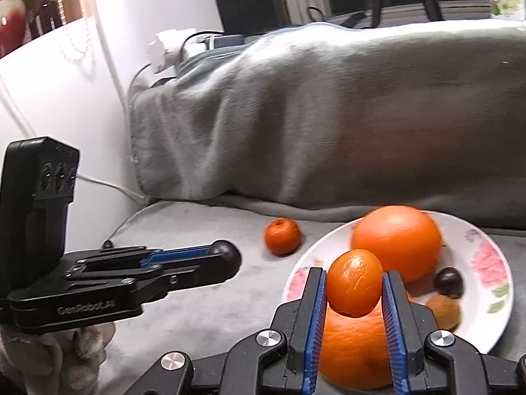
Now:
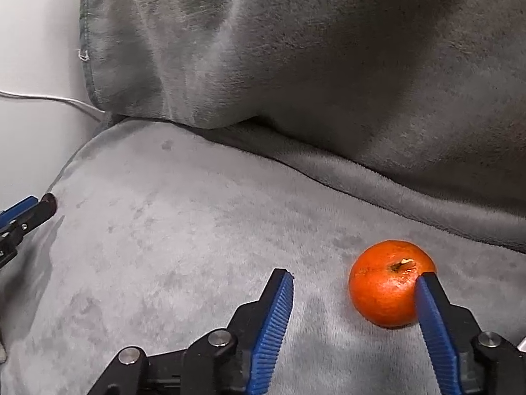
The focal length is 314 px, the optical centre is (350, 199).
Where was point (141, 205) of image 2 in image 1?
[173, 236]
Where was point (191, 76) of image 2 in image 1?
[199, 169]
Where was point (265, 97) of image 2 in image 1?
[232, 175]
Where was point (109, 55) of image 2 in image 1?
[150, 161]
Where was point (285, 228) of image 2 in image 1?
[244, 231]
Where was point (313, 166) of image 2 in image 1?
[258, 207]
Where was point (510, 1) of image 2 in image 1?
[295, 116]
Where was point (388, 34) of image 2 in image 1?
[267, 139]
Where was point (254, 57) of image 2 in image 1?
[224, 156]
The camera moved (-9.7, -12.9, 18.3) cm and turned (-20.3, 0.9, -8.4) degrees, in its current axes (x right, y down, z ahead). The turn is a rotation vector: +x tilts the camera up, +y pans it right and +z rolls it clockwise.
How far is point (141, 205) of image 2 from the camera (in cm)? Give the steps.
In image 1: (173, 236)
Lens distortion: too large to triangulate
Depth ≈ 20.4 cm
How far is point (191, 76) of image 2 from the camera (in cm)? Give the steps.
In image 1: (199, 169)
Lens distortion: too large to triangulate
Depth ≈ 17.8 cm
